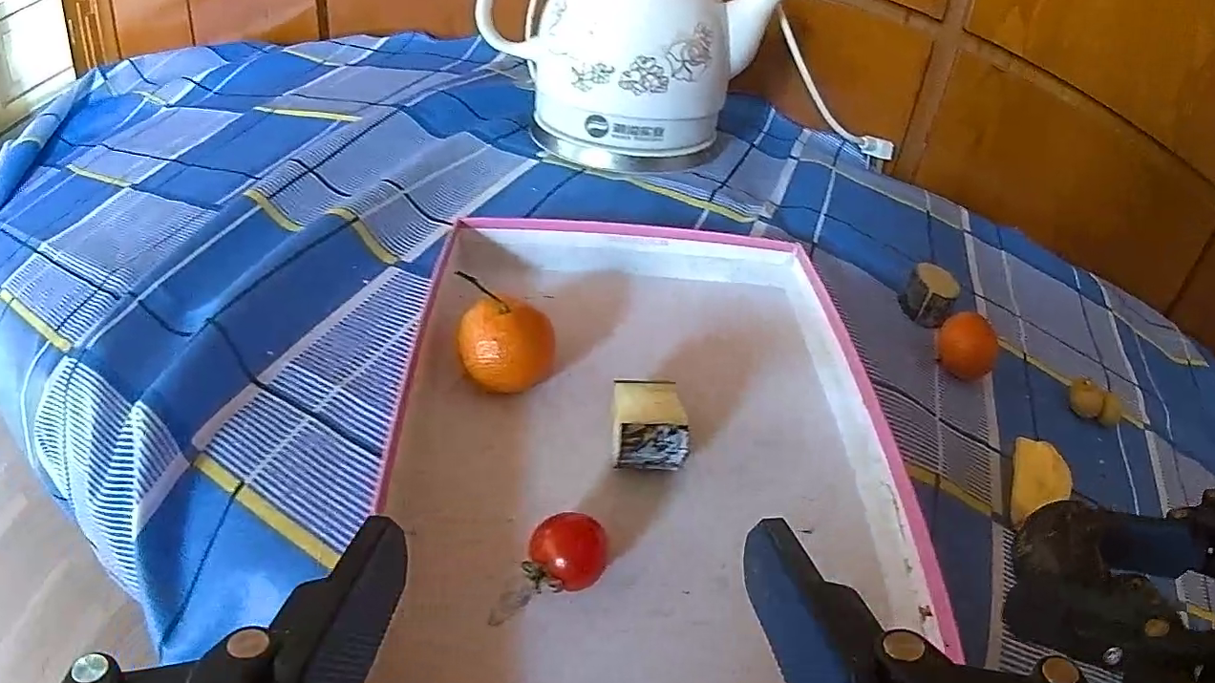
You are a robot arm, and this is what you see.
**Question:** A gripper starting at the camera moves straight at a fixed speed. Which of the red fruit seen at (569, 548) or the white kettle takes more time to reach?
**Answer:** the white kettle

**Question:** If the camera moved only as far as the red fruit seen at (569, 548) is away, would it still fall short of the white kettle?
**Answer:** yes

